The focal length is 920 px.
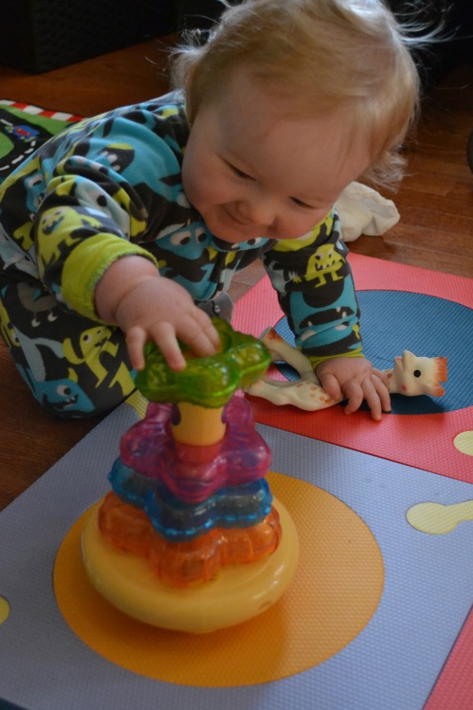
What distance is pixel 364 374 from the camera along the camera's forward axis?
1020 millimetres

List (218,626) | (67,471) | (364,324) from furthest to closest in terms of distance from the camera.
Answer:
(364,324) > (67,471) > (218,626)

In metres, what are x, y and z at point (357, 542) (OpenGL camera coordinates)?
(0.11, -0.17, -0.84)

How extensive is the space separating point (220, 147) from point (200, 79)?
8 cm

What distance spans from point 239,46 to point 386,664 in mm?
519

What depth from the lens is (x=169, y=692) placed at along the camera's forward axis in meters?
0.70

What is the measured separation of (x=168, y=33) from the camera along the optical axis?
240 centimetres

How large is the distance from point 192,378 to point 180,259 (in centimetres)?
33

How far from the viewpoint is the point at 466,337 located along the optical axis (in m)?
1.14

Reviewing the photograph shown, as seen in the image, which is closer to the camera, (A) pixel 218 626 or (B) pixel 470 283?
(A) pixel 218 626

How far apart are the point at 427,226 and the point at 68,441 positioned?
74 centimetres

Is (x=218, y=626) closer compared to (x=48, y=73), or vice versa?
(x=218, y=626)

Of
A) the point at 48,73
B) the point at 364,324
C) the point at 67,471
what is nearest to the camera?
the point at 67,471

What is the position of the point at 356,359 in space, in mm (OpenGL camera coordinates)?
(135, -5, -1031)

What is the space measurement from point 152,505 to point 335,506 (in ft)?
0.74

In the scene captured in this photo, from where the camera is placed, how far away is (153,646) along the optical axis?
2.41ft

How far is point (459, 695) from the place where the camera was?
704 millimetres

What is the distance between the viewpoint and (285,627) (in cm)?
75

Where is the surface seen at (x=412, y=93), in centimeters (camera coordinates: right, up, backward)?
(16, 24, -82)

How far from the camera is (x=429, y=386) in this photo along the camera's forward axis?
1.01m

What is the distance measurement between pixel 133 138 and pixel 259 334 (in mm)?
339

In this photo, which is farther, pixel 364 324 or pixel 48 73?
pixel 48 73

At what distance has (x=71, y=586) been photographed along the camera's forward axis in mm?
783
